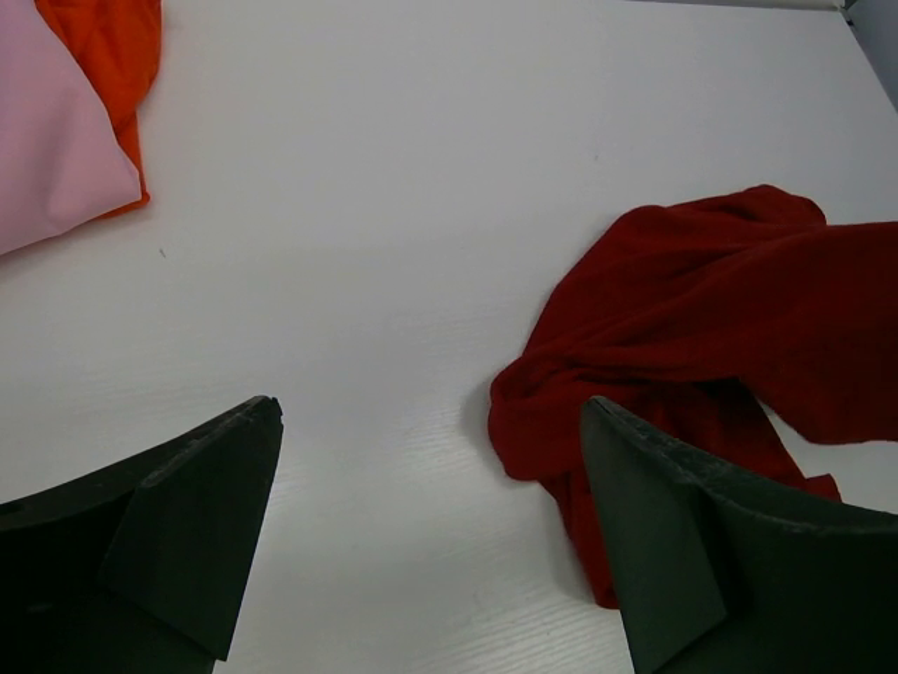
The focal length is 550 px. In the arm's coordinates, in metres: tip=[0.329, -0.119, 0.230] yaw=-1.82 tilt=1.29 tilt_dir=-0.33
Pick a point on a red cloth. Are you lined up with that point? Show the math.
Red cloth: at (709, 302)
Going straight down, the gripper lands at: (353, 497)
Offset right in the picture ≈ 0.218 m
Offset up in the picture ≈ 0.122 m
Picture right, in the arm's axes = (cos(yaw), sin(yaw)) = (cos(-1.82), sin(-1.82)) = (-0.247, -0.969)
Picture up, in the arm's axes = (-sin(yaw), cos(yaw)) = (0.969, -0.247)
Move = offset right × picture right + offset up × picture up = 0.218 × (-0.247, -0.969) + 0.122 × (0.969, -0.247) = (0.064, -0.241) m
New position = tip + move = (0.329, -0.119) + (0.064, -0.241) = (0.393, -0.360) m
Distance to move = √(0.064² + (-0.241)²) = 0.249 m
Lined up (within 0.02 m)? 0.249 ≥ 0.02, so no
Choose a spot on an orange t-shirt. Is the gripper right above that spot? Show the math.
Orange t-shirt: at (114, 35)
Going straight down, the gripper lands at: (353, 497)
Offset right in the picture ≈ -0.186 m
Offset up in the picture ≈ 0.294 m
Picture right, in the arm's axes = (cos(yaw), sin(yaw)) = (cos(-1.82), sin(-1.82)) = (-0.247, -0.969)
Picture up, in the arm's axes = (-sin(yaw), cos(yaw)) = (0.969, -0.247)
Move = offset right × picture right + offset up × picture up = -0.186 × (-0.247, -0.969) + 0.294 × (0.969, -0.247) = (0.331, 0.108) m
New position = tip + move = (0.329, -0.119) + (0.331, 0.108) = (0.660, -0.011) m
Distance to move = √(0.331² + 0.108²) = 0.348 m
Lined up (within 0.02 m)? 0.348 ≥ 0.02, so no
